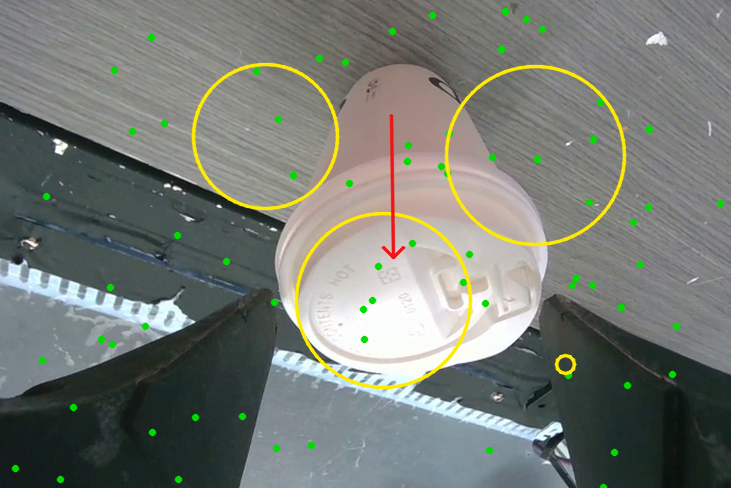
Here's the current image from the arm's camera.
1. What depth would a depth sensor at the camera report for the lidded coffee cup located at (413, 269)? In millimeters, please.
Approx. 144 millimeters
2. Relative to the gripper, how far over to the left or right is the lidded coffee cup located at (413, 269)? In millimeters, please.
Right: 2 millimeters
